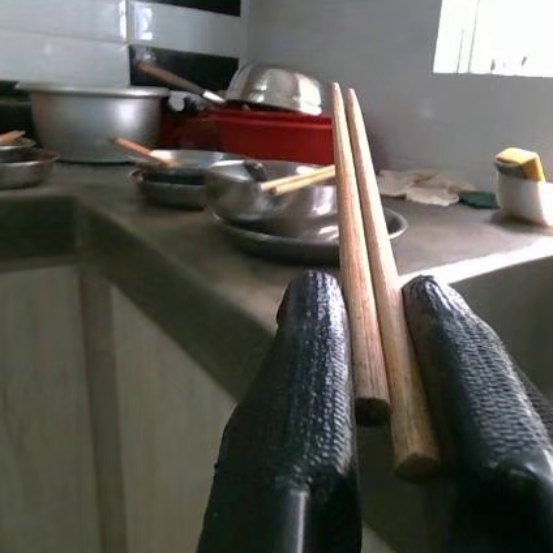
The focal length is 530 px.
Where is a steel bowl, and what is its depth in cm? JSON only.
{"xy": [78, 120], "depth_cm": 82.3}
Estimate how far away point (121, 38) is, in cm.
111.2
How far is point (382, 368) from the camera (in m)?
0.08
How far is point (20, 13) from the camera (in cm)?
99.9
